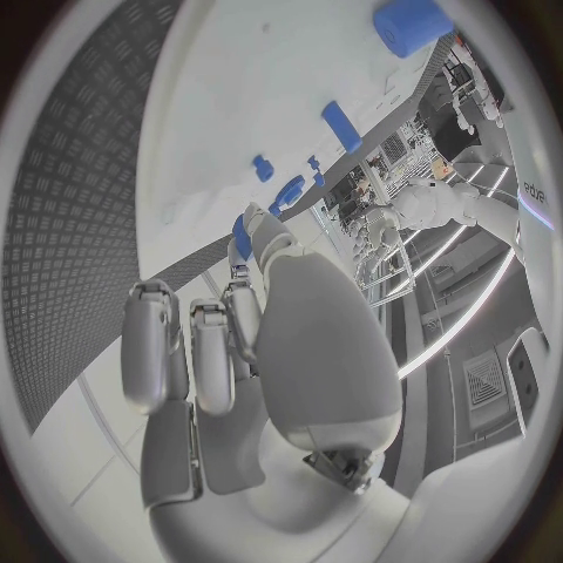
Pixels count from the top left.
(1) Give me the depth of pixel <205, 175>. In centimetres, please.
Solution: Seen from the camera, pixel <205, 175> lies at a depth of 9.2cm.
(2) Give me the depth of pixel <284, 142>. In centimetres, please.
Solution: Seen from the camera, pixel <284, 142> lies at a depth of 11.9cm.
(3) Give me the depth of pixel <202, 246>. In centimetres, please.
Solution: Seen from the camera, pixel <202, 246> lies at a depth of 22.4cm.
(4) Give me the depth of pixel <222, 219>. In centimetres, please.
Solution: Seen from the camera, pixel <222, 219> lies at a depth of 19.2cm.
(5) Give me the depth of pixel <183, 182>. In centimetres, please.
Solution: Seen from the camera, pixel <183, 182> lies at a depth of 8.3cm.
(6) Give me the depth of pixel <224, 160>. In centimetres, please.
Solution: Seen from the camera, pixel <224, 160> lies at a depth of 9.1cm.
(7) Distance of pixel <224, 160> relative to pixel <205, 175> (centimetres)?
Solution: Taking depth into account, pixel <205, 175> and pixel <224, 160> are 1.5cm apart.
(8) How far does the camera sit from pixel <389, 212> (centimetres)?
Solution: The distance between the lens and pixel <389, 212> is 31.6cm.
